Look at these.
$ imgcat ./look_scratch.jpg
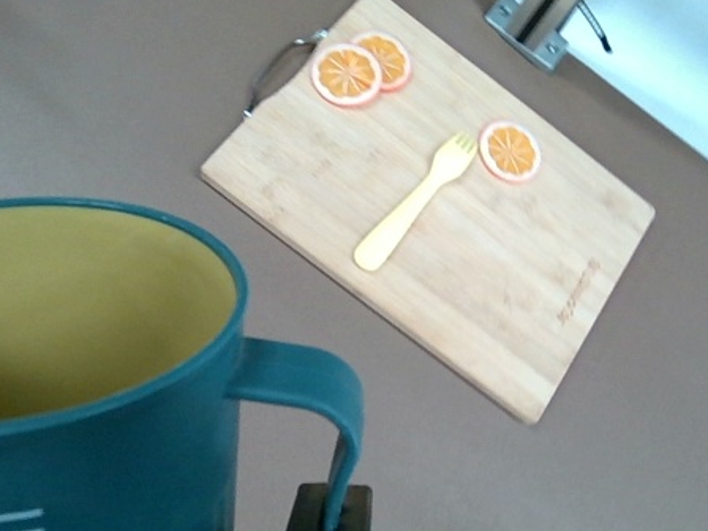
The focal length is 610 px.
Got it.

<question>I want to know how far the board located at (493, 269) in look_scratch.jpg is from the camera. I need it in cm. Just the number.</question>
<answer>50.6</answer>
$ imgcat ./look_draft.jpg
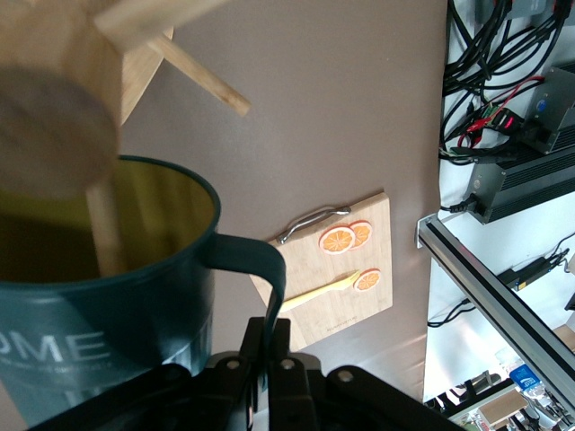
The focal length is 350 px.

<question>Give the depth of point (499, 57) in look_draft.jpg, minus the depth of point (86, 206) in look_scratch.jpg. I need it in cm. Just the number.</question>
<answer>29.7</answer>
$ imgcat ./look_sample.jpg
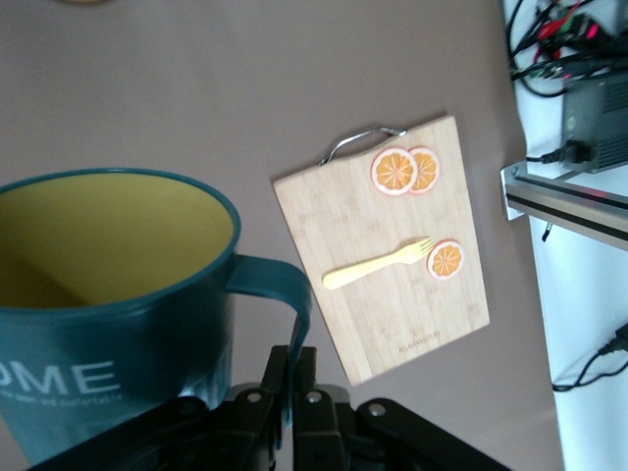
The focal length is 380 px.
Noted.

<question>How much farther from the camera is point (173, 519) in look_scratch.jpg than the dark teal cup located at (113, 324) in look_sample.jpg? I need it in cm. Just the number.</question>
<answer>2.5</answer>
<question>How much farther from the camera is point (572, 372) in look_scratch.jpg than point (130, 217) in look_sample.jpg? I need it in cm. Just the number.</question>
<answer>36.8</answer>
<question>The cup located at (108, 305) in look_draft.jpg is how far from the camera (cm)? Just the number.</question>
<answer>9.4</answer>
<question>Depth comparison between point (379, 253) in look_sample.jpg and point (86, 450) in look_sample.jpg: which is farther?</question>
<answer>point (379, 253) in look_sample.jpg</answer>
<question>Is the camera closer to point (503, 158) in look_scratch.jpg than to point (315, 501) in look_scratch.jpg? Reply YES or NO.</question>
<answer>NO</answer>
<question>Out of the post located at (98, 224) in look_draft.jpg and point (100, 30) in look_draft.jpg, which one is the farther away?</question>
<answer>post located at (98, 224) in look_draft.jpg</answer>
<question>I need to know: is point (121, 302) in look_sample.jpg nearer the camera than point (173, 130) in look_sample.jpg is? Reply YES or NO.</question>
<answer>YES</answer>
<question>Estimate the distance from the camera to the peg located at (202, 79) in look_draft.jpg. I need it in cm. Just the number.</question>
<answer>18.9</answer>
